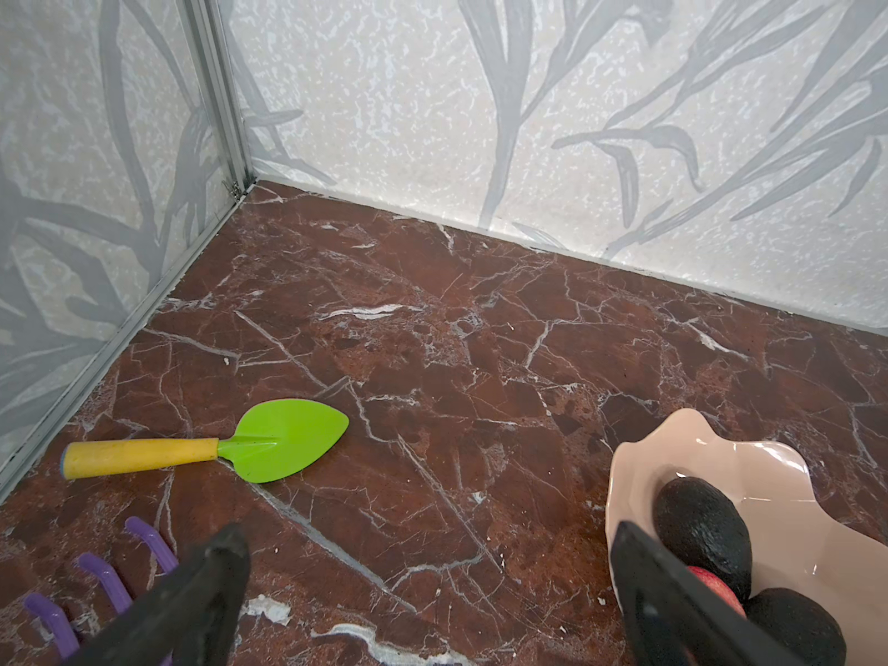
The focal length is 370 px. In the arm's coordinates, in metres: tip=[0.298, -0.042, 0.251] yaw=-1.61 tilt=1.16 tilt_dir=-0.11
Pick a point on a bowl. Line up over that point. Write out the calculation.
Bowl: at (642, 461)
Going straight down, the gripper lands at: (370, 623)
Error right in the image ≈ 0.234 m
Error up in the image ≈ 0.110 m
Image right, in the arm's axes = (cos(yaw), sin(yaw)) = (cos(-1.61), sin(-1.61)) = (-0.039, -0.999)
Image up, in the arm's axes = (-sin(yaw), cos(yaw)) = (0.999, -0.039)
Move = error right × image right + error up × image up = 0.234 × (-0.039, -0.999) + 0.110 × (0.999, -0.039) = (0.101, -0.238) m
Goal = tip + move = (0.298, -0.042) + (0.101, -0.238) = (0.399, -0.280) m
Length of the move = √(0.101² + (-0.238)²) = 0.259 m
Lined up before moving (within 0.02 m)? 0.259 ≥ 0.02, so no
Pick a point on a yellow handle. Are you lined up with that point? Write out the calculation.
Yellow handle: at (142, 457)
Going straight down, the gripper lands at: (370, 623)
Error right in the image ≈ -0.191 m
Error up in the image ≈ 0.099 m
Image right, in the arm's axes = (cos(yaw), sin(yaw)) = (cos(-1.61), sin(-1.61)) = (-0.039, -0.999)
Image up, in the arm's axes = (-sin(yaw), cos(yaw)) = (0.999, -0.039)
Move = error right × image right + error up × image up = -0.191 × (-0.039, -0.999) + 0.099 × (0.999, -0.039) = (0.106, 0.187) m
Goal = tip + move = (0.298, -0.042) + (0.106, 0.187) = (0.404, 0.145) m
Length of the move = √(0.106² + 0.187²) = 0.215 m
Lined up (within 0.02 m)? 0.215 ≥ 0.02, so no
